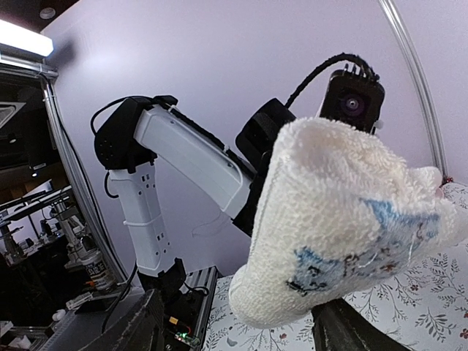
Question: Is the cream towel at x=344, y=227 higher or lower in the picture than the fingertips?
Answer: higher

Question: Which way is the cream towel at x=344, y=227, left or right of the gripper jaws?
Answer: right

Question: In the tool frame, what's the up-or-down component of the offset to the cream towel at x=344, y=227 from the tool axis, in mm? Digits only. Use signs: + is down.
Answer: -48

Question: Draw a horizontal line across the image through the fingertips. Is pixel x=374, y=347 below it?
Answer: yes

